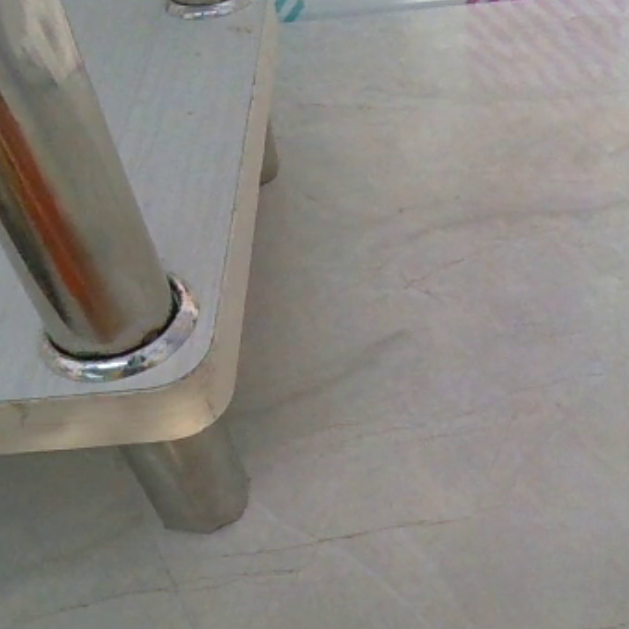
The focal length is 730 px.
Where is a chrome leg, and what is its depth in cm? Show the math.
Location: (193, 476)
Edges: (148, 497), (238, 458)
Size in pixels = √((238 − 148)² + (497 − 458)²) = 98 px
Real size ≈ 2.4 cm
Depth = focal length × real size / size in pixels = 730 × 2.4 / 98 = 17.9 cm
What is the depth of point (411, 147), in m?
0.296
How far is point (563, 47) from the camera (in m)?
0.340
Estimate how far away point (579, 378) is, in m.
0.211
